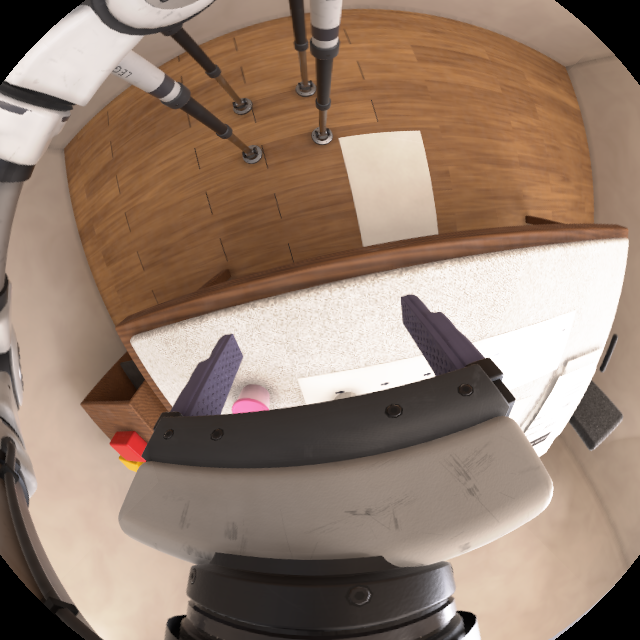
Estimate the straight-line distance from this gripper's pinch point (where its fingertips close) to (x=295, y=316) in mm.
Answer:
336

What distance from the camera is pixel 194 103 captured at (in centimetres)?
32.5

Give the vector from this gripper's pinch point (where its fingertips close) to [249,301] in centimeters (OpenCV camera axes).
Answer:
(-15.2, -4.6, 35.3)

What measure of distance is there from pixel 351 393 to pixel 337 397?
36 mm

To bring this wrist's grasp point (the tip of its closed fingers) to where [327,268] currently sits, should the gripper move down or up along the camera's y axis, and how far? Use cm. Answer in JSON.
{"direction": "up", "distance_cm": 11.0}

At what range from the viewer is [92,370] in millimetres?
1032

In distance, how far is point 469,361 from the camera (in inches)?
3.06

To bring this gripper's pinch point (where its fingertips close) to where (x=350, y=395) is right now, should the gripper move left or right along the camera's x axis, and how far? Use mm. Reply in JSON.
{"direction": "right", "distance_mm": 77}

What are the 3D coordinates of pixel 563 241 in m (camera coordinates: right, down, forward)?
(0.730, -0.235, 0.420)

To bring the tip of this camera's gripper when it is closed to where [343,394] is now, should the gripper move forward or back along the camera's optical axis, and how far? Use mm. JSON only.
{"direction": "forward", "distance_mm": 417}

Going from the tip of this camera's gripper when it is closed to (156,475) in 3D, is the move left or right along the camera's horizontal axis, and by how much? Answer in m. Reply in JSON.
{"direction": "left", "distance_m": 0.045}

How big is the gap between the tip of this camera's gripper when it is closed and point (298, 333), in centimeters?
35.4

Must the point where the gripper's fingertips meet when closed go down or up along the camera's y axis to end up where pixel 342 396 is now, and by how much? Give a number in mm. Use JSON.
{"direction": "down", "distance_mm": 182}

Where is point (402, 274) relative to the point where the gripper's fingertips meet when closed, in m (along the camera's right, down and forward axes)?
(0.165, -0.095, 0.296)

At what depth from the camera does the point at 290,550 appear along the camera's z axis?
2.9cm

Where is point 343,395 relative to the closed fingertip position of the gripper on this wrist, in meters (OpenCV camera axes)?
(0.060, 0.180, 0.414)

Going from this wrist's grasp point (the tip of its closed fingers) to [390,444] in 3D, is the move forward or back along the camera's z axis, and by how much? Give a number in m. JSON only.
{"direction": "back", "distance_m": 0.105}

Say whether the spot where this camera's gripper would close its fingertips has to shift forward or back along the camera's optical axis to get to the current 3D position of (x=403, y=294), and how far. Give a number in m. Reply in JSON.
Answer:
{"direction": "forward", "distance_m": 0.313}
